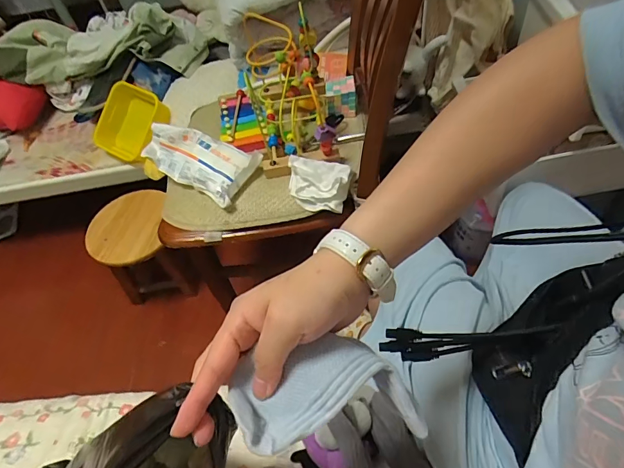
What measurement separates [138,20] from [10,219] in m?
0.847

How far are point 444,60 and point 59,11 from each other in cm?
174.7

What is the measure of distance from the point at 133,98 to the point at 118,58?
200mm

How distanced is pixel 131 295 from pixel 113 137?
452 mm

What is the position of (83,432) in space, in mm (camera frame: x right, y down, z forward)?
(-322, 280, 573)

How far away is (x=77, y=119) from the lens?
1.336 metres

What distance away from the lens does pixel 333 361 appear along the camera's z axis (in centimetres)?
25.1

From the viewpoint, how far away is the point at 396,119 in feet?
3.936

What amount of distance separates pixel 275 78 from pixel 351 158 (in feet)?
0.718

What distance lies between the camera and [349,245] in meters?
0.256

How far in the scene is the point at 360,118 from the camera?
88.3 cm

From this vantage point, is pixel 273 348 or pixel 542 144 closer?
pixel 273 348

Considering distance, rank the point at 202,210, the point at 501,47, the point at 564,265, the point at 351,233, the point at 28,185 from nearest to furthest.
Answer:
the point at 351,233 → the point at 564,265 → the point at 202,210 → the point at 501,47 → the point at 28,185

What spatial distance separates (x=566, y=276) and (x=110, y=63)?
1328mm

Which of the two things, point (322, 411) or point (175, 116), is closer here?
point (322, 411)

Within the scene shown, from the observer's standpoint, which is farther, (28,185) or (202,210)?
(28,185)

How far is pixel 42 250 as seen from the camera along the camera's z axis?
1382 mm

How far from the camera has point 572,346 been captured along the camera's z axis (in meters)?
0.327

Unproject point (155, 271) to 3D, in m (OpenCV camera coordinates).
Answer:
(-0.434, 0.105, 1.133)

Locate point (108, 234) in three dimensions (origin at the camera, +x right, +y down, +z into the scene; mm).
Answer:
(-514, 3, 1032)

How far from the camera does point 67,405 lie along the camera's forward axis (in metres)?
0.611

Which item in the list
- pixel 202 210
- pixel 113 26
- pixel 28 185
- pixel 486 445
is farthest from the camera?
pixel 113 26

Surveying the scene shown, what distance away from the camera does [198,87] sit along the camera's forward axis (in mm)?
1170
